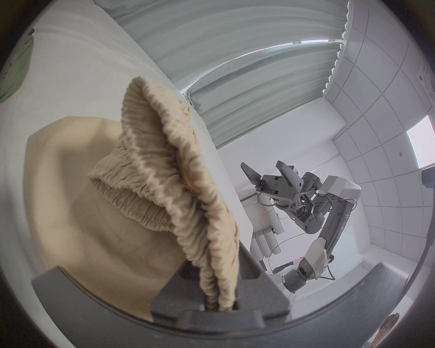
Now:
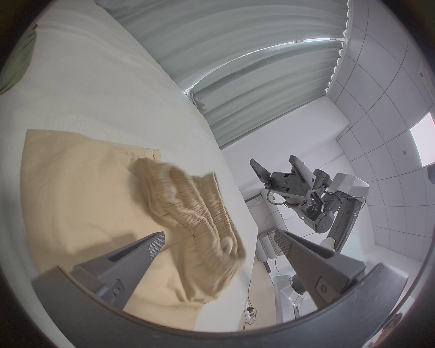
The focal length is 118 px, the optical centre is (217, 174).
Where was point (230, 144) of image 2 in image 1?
[226, 144]
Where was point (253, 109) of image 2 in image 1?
[250, 109]
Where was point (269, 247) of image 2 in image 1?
[265, 246]
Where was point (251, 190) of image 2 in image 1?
[246, 190]
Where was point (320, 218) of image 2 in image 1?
[309, 219]
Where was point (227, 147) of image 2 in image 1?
[223, 147]
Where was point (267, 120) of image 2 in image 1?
[263, 120]
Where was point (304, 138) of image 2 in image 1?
[300, 138]
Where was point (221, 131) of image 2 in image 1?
[217, 131]
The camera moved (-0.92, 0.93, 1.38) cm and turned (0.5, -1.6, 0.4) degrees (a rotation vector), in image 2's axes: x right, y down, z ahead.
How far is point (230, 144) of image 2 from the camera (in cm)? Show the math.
Match in image 1: (226, 144)
Lens distortion: small
With the camera's turn undone = (226, 144) rotated by (-0.5, 1.6, -0.4) degrees = (229, 145)
Parallax in x = 229 - 230 = -1 px, too small to triangulate
Depth by eye: about 220.1 cm
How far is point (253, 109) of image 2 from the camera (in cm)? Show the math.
Match in image 1: (250, 109)
Lens distortion: too large to triangulate
Depth by eye: about 158.6 cm
